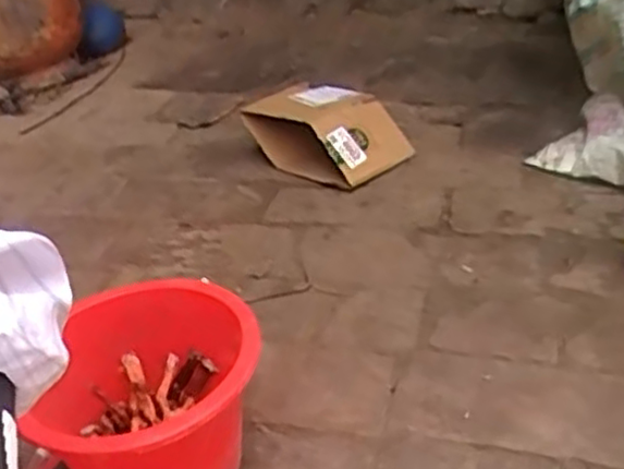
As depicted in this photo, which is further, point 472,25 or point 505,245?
point 472,25

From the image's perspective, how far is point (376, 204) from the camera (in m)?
0.972

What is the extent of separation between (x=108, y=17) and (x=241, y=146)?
734mm

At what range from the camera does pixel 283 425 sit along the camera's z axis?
0.636m

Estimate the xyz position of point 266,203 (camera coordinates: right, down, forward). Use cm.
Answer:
(-6.2, -4.2, 100.2)

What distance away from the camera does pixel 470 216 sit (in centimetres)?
89.9

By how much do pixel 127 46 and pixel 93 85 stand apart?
0.221m

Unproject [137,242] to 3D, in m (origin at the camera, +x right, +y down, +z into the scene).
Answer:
(-0.220, 0.010, 0.928)

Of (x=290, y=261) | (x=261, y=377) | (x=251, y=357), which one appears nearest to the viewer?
(x=251, y=357)

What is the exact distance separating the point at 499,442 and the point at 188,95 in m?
0.954

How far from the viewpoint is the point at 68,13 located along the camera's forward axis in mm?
1444

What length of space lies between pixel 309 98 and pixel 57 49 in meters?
0.623

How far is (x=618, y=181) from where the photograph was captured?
0.896 meters

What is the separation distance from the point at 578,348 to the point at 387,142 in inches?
17.26

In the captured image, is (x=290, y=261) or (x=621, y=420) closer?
(x=621, y=420)

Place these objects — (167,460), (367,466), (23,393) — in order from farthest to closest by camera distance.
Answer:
(367,466) > (167,460) > (23,393)

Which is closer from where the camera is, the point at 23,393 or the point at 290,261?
the point at 23,393

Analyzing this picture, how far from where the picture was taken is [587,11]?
0.928 metres

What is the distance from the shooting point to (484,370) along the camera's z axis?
2.230 ft

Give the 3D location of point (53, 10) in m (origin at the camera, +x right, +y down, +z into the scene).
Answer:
(-0.502, -0.435, 1.423)

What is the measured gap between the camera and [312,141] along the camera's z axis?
1.012m

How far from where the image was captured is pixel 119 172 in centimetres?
112.0

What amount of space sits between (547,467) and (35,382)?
425 millimetres
